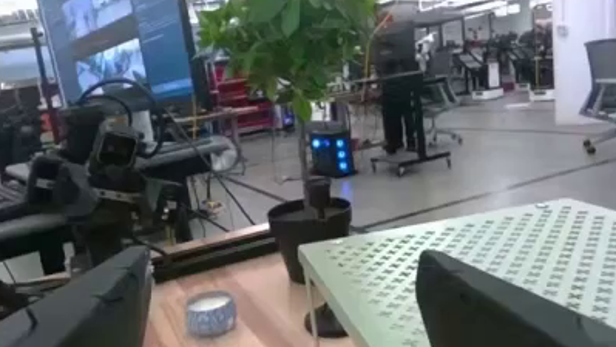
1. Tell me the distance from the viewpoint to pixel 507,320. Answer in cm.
8.0
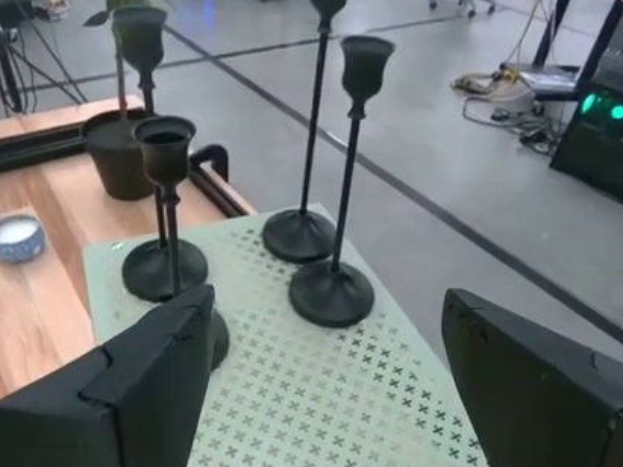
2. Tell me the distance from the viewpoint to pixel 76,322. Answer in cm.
53.9
